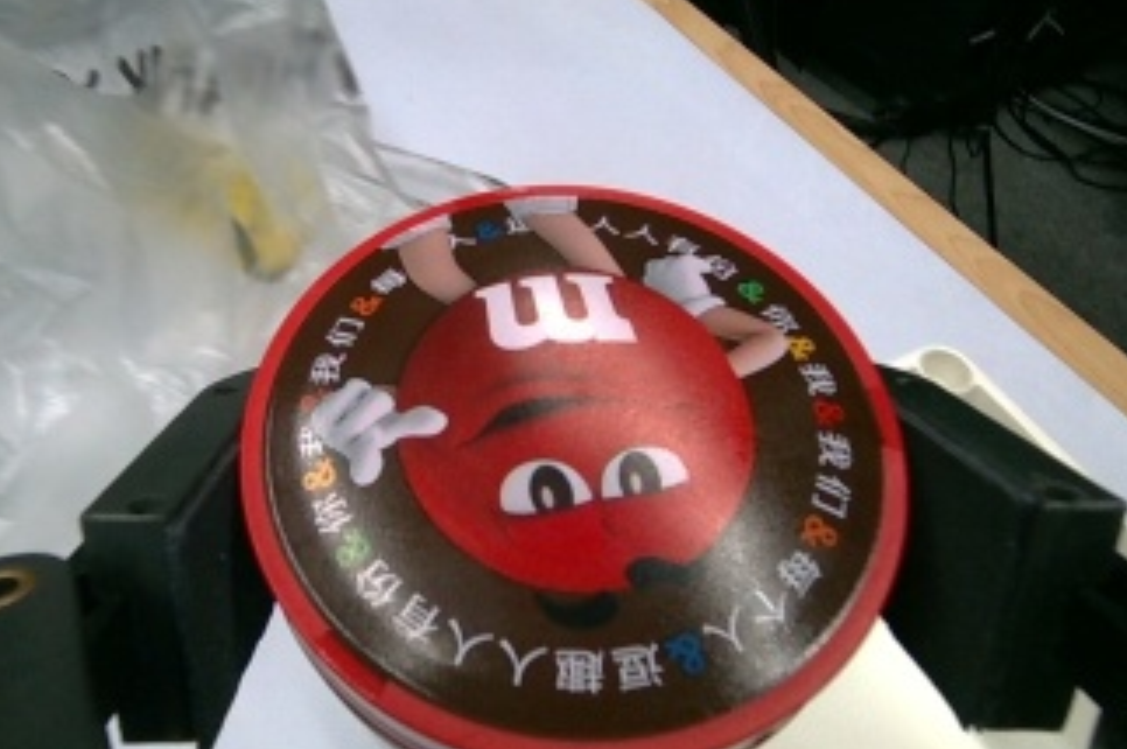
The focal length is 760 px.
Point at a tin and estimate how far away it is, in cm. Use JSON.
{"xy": [572, 519], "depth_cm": 5.9}
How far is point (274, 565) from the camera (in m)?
0.060
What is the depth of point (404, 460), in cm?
6.2
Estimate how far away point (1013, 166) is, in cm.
148.4
